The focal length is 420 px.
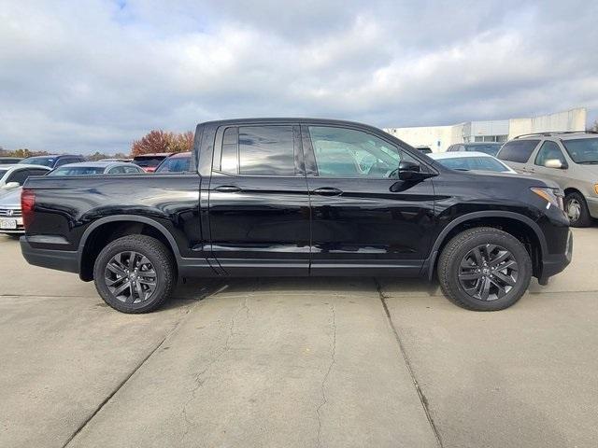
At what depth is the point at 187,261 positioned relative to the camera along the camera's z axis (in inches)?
163

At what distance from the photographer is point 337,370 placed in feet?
10.1

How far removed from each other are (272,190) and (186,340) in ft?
5.04

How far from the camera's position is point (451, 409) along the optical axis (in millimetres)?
2631

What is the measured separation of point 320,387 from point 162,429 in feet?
3.38

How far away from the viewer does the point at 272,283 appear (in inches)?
198

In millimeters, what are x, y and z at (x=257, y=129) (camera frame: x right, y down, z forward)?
(-413, -942, 4191)

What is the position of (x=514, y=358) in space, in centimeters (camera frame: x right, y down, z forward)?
(163, 102, 320)

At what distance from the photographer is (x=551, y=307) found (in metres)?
4.19

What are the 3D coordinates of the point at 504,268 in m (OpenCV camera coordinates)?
(1.96, 0.42, 4.03)

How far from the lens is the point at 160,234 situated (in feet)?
14.0

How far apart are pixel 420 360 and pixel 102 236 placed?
3.25 metres

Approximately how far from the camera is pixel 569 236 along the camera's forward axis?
4148 mm

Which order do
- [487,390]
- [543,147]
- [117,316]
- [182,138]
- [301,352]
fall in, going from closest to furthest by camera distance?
[487,390] < [301,352] < [117,316] < [543,147] < [182,138]

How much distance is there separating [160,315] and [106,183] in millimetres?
1406

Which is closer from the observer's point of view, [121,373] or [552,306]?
[121,373]

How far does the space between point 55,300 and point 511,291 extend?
15.8 feet

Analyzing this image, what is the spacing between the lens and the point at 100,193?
13.4 ft

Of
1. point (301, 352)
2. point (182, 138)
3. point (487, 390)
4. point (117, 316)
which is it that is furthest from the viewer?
point (182, 138)

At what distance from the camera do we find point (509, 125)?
38906mm

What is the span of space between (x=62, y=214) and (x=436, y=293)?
13.0ft

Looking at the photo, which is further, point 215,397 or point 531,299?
point 531,299

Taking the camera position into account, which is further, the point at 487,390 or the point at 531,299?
the point at 531,299
